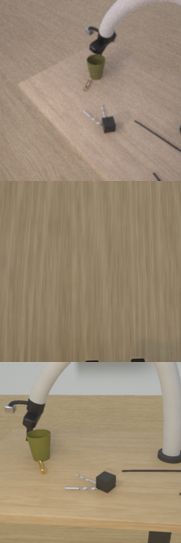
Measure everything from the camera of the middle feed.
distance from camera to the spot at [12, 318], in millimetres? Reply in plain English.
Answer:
Seen from the camera, the spot at [12, 318] lies at a depth of 142 mm.
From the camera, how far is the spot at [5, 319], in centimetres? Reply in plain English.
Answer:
Relative to the camera, the spot at [5, 319] sits at a depth of 14.2 cm.
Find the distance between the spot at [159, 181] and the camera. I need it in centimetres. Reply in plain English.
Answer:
The spot at [159, 181] is at a depth of 16.0 cm.
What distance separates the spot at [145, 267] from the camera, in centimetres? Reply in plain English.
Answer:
The spot at [145, 267] has a depth from the camera of 15.2 cm.
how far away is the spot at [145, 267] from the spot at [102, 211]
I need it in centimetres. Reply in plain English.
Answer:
The spot at [102, 211] and the spot at [145, 267] sit about 5.6 cm from each other.
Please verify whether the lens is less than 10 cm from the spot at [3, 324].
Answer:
No
